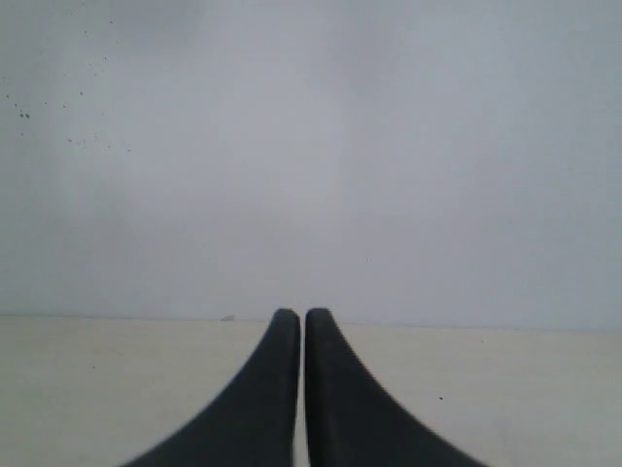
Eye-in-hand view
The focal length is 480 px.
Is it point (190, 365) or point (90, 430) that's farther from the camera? Point (190, 365).
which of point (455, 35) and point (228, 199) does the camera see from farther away It's point (228, 199).
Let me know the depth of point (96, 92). I'd estimate 68.0 centimetres.
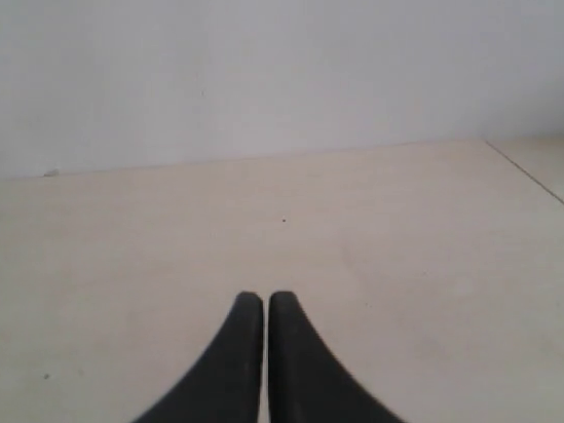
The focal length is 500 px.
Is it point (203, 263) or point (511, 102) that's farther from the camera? Point (511, 102).
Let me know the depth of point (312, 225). I'd estimate 55.6 centimetres.
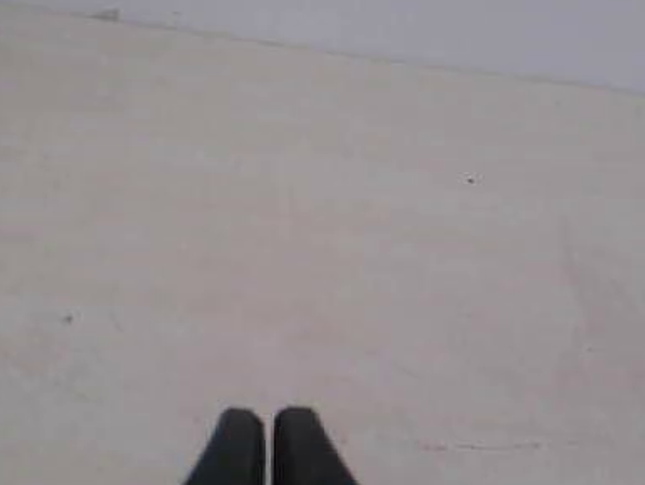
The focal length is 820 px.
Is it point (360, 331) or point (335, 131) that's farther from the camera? Point (335, 131).
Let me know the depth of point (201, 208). I'd estimate 47.5 centimetres.
